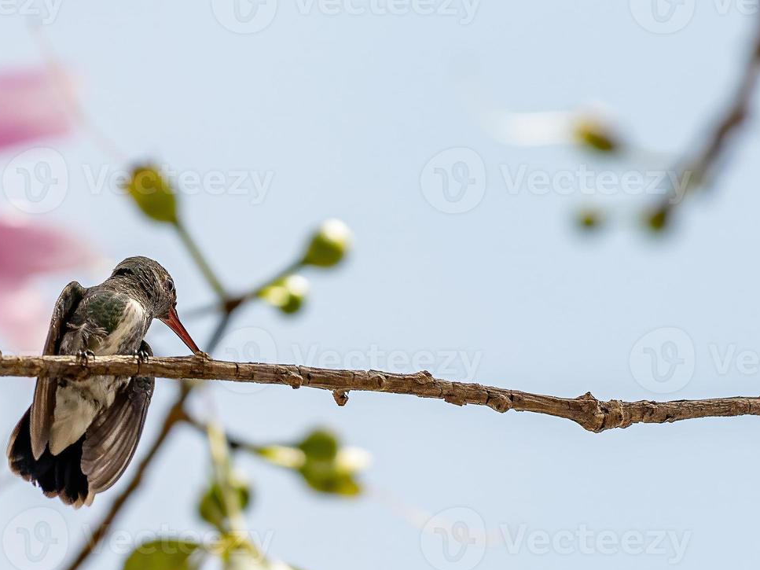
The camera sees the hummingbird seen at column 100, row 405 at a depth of 0.48 m.
